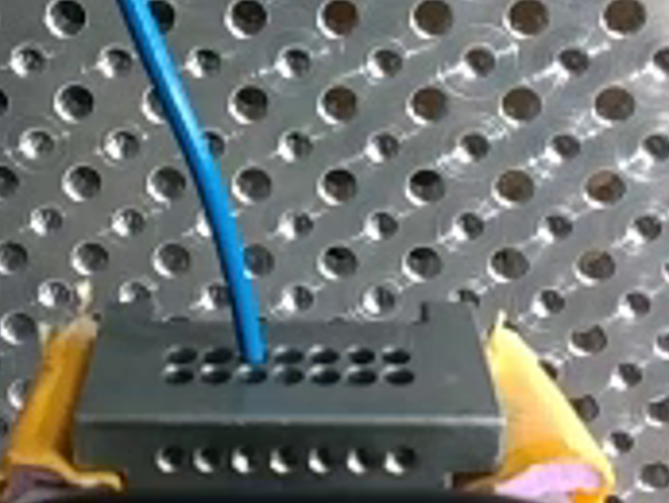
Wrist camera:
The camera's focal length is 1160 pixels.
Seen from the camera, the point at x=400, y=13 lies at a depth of 0.25 meters.
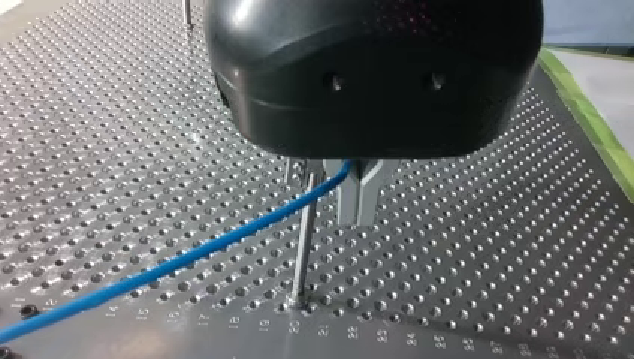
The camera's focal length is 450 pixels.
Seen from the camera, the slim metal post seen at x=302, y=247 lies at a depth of 0.29 meters.
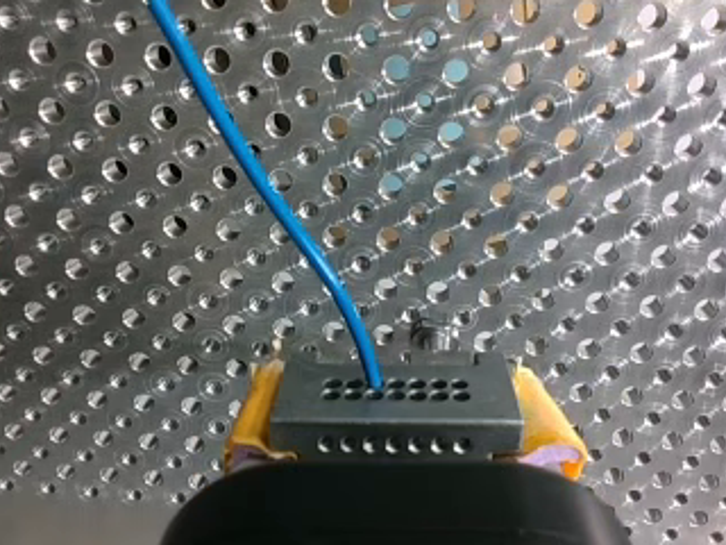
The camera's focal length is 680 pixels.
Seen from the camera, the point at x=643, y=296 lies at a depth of 0.25 meters.
